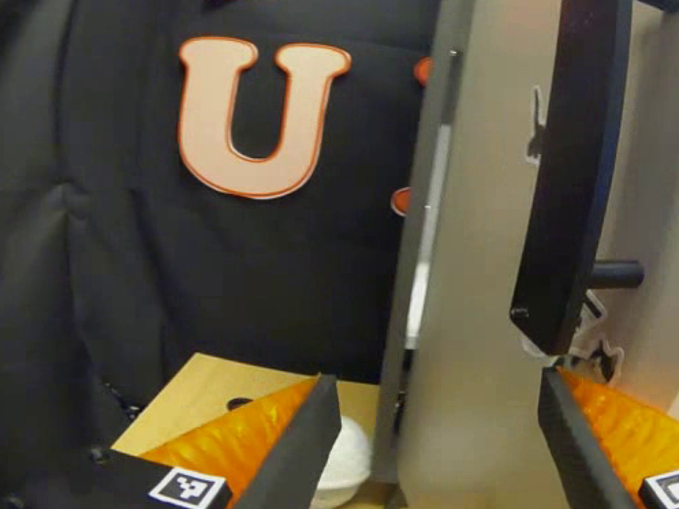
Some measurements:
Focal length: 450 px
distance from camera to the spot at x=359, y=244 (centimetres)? 80.7 centimetres
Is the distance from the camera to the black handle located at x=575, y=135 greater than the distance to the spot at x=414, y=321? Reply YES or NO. NO
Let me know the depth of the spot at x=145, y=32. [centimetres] 73.8 centimetres
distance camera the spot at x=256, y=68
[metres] 0.727 metres
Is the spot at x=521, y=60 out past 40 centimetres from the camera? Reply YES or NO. NO
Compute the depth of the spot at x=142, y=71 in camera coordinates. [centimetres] 76.8 centimetres
